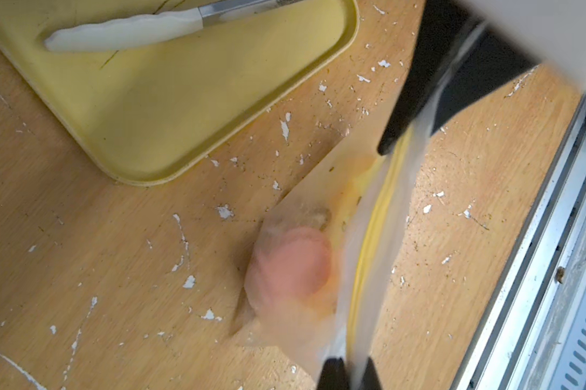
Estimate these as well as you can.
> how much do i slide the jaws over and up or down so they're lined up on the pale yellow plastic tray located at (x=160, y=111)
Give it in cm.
Move 13 cm left and 1 cm up.
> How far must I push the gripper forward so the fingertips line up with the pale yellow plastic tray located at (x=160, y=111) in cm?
Approximately 18 cm.
